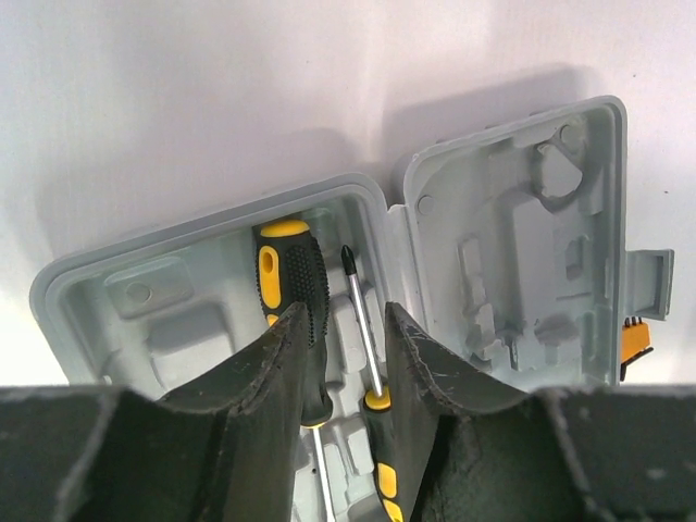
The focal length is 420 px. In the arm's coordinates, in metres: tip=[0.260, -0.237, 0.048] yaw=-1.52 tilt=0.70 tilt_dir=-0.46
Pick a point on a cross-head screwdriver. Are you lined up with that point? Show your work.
Cross-head screwdriver: pixel (363, 326)
Where the gripper would land if lowered straight down: (330, 299)
Error right in the image ~ 0.016 m
Error up in the image ~ -0.017 m
Image right, in the arm's axes = (cos(yaw), sin(yaw)) = (cos(-1.52), sin(-1.52)) = (0.051, -0.999)
Image up, in the arm's axes = (-sin(yaw), cos(yaw)) = (0.999, 0.051)
Move = error right * image right + error up * image up = 0.016 * (0.051, -0.999) + (-0.017) * (0.999, 0.051) = (-0.016, -0.017) m
New position = tip + move = (0.260, -0.237) + (-0.016, -0.017) = (0.244, -0.254) m
Length of the move = sqrt((-0.016)**2 + (-0.017)**2) = 0.023 m
Lined up (within 0.02 m)? 0.023 >= 0.02, so no
